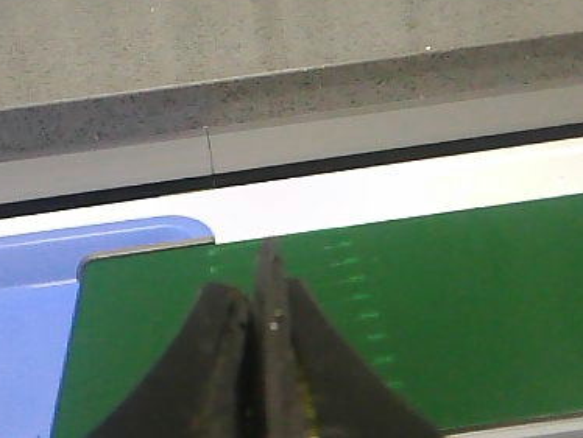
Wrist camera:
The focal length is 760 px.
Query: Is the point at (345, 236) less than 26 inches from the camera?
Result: yes
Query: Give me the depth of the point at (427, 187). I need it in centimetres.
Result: around 59.8 centimetres
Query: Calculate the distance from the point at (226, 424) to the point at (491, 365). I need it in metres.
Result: around 0.285 metres
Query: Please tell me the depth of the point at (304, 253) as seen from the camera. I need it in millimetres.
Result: around 426 millimetres
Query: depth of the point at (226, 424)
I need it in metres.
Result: around 0.083 metres
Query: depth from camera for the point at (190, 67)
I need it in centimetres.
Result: around 59.2 centimetres
